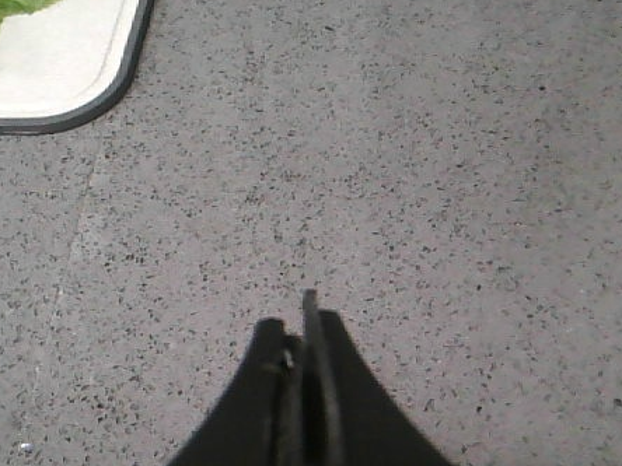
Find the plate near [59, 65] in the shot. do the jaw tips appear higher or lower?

lower

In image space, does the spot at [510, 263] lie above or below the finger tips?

above

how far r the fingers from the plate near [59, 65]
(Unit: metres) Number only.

0.326

